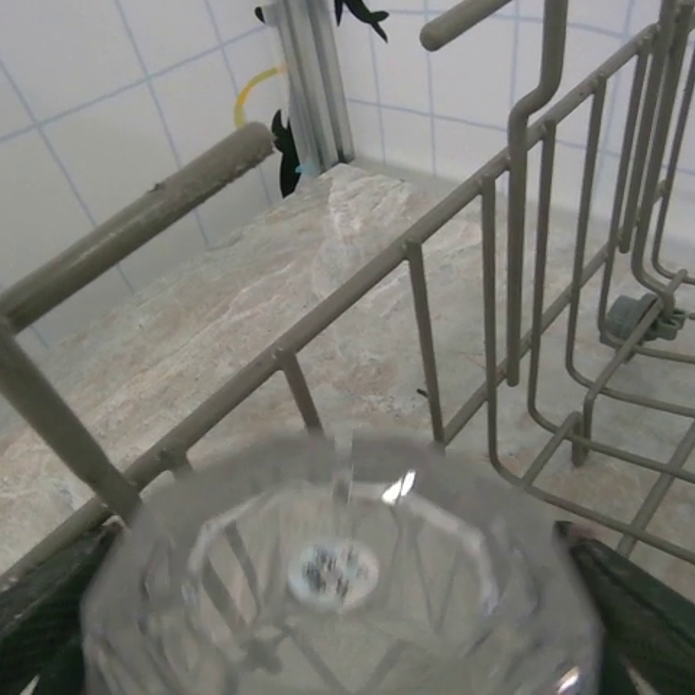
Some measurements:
[request] How wide is the tiny round sticker at x=335, y=572 from the gripper's point of view? No need to be exact.
[reply] About 16 mm.
[request] Can you tell how far the tiny round sticker at x=335, y=572 is from the camera? No need to be exact.
[reply] About 102 mm.
